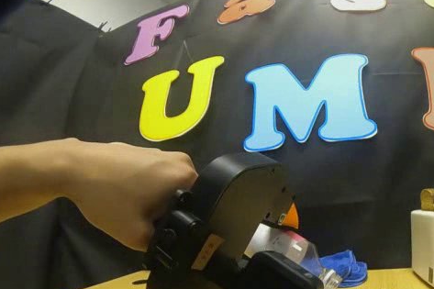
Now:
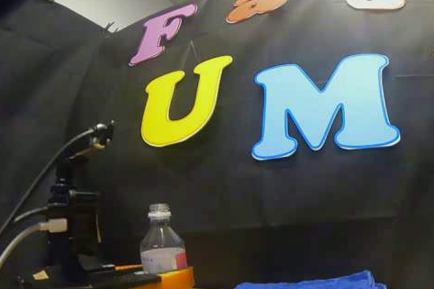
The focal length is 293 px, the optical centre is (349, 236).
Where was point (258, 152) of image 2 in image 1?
[249, 145]
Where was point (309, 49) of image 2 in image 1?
[295, 49]
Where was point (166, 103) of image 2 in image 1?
[162, 100]
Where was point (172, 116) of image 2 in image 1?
[168, 112]
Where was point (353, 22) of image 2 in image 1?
[337, 23]
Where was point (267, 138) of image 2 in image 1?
[257, 133]
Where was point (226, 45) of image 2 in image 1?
[217, 45]
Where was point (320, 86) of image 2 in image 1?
[305, 84]
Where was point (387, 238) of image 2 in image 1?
[366, 221]
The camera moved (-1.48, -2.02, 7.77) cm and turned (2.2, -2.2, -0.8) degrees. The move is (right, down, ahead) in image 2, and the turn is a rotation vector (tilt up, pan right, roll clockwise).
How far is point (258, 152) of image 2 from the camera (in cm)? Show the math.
Same point in image 1: (249, 145)
Lens distortion: too large to triangulate
Depth ~ 67.2 cm
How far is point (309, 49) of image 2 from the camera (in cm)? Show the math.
Same point in image 1: (295, 49)
Lens distortion: too large to triangulate
Depth ~ 66.6 cm
